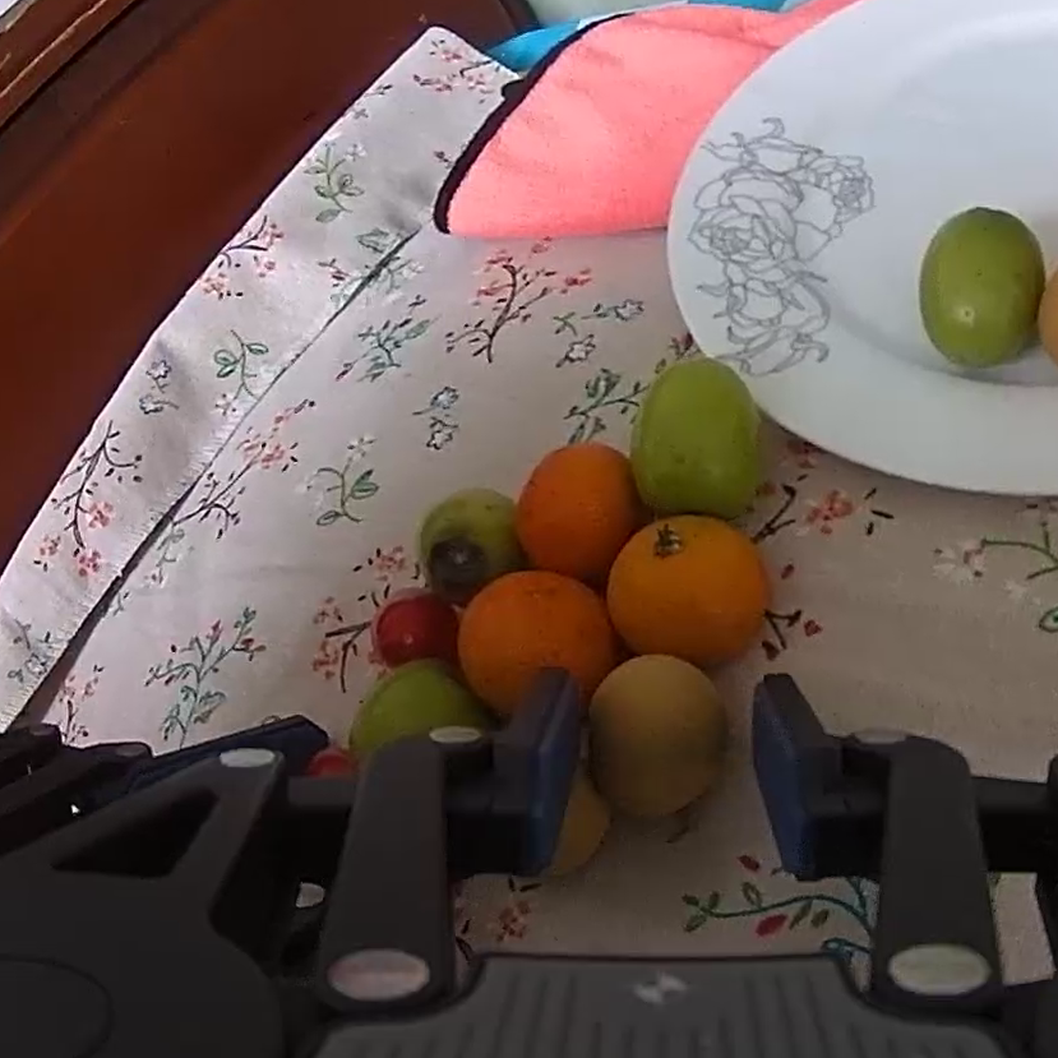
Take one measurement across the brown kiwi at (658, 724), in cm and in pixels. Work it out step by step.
True span ≈ 3.1 cm
Edge pixels: (658, 655), (658, 822)
Apparent span = 822 - 655 = 167 px
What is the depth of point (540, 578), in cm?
19.4
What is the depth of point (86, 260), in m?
0.33
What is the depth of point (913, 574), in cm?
18.1
